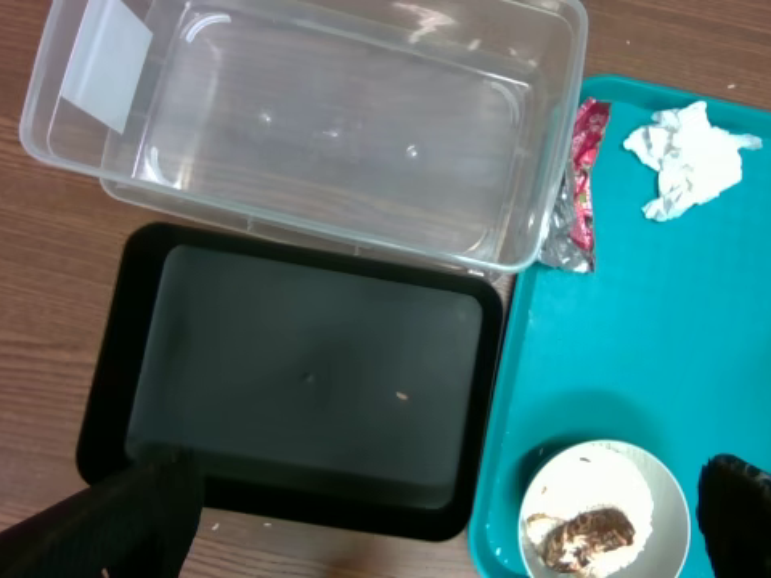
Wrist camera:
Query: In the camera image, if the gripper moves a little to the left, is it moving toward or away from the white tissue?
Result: away from
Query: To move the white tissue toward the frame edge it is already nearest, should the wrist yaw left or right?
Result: left
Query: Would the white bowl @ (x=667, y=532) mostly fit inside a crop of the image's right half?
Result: yes
